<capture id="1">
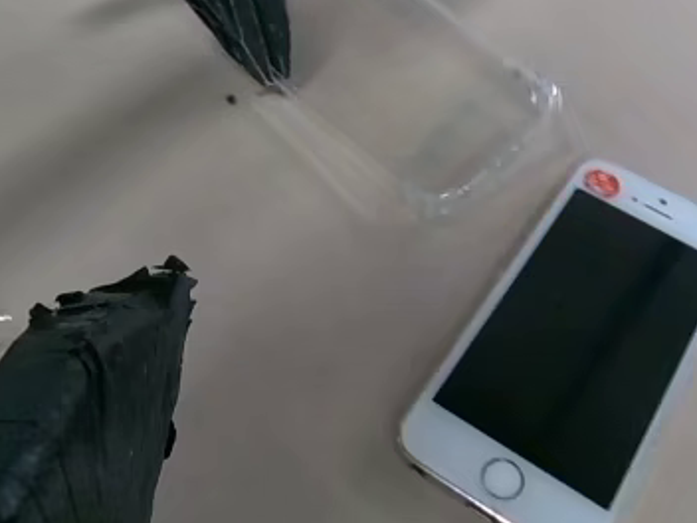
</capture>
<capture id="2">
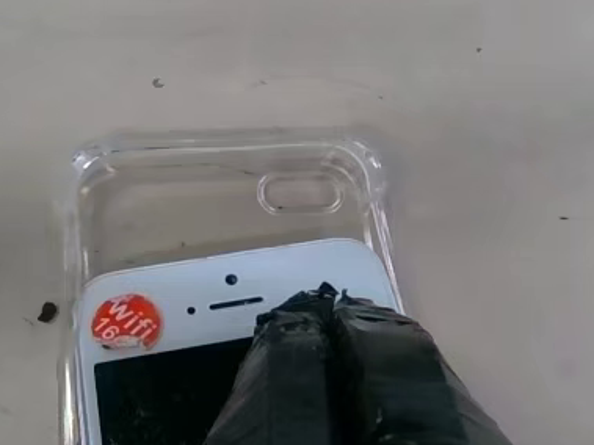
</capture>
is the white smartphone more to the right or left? Left
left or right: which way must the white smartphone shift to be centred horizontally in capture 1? Left
